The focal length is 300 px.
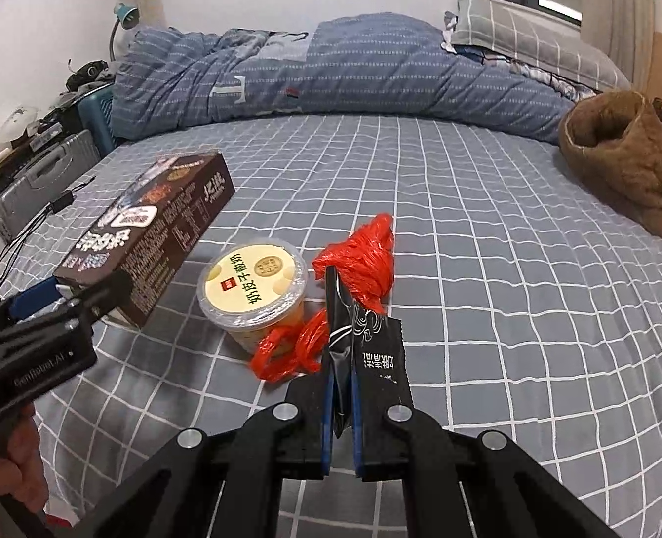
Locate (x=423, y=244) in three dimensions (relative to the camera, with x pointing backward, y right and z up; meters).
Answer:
(-0.332, 0.105, 0.029)

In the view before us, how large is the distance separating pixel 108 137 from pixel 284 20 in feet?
2.481

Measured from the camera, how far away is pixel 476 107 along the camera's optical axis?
643mm

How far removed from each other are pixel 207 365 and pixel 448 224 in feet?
1.037

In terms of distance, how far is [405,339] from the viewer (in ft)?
0.805

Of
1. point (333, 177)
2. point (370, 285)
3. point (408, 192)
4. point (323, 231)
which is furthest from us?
point (333, 177)

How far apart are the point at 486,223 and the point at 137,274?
383mm

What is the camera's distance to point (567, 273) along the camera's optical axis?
280 millimetres

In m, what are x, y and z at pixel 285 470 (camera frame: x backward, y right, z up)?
(-0.063, -0.012, -0.050)

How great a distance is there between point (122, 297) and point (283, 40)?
0.895 metres

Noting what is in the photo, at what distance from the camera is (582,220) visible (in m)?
0.358

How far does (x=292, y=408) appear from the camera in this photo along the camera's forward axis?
77 millimetres

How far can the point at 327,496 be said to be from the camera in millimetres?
153

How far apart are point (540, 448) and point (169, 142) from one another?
1.018 metres

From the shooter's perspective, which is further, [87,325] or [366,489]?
[366,489]

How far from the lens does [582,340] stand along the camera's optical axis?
217 millimetres

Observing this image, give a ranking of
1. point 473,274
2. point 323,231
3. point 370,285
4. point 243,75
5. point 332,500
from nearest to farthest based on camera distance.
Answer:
point 332,500, point 370,285, point 473,274, point 323,231, point 243,75

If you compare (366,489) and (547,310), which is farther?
(547,310)

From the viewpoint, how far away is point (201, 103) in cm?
77.9

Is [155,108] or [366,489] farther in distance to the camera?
[155,108]

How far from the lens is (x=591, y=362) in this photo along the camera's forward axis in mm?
199

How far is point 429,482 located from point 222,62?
1.035 meters

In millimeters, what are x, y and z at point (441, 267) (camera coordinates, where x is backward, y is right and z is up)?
(-302, 114, 2)
